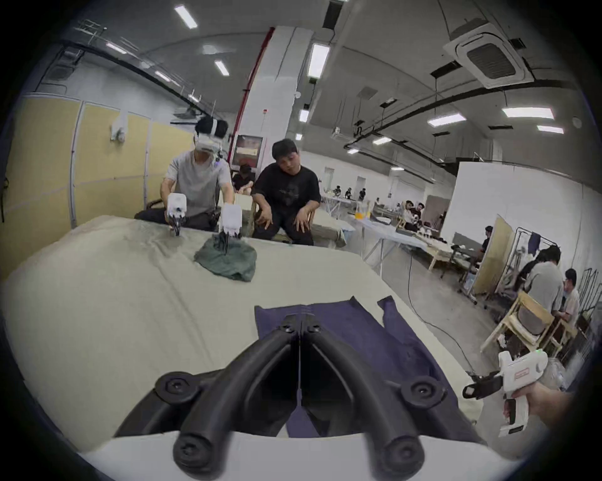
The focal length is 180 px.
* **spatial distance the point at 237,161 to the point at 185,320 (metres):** 3.69
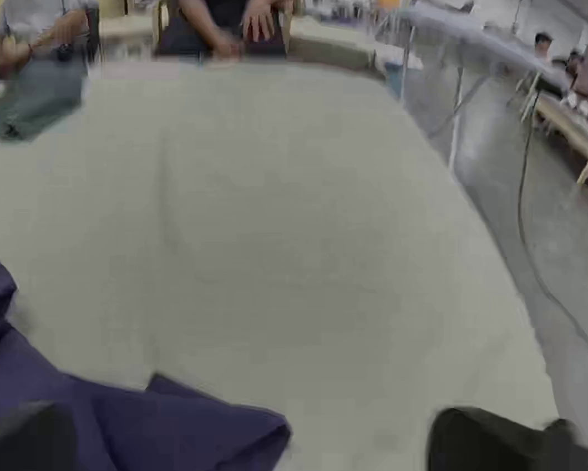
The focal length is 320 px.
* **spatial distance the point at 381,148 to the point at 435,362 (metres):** 0.34
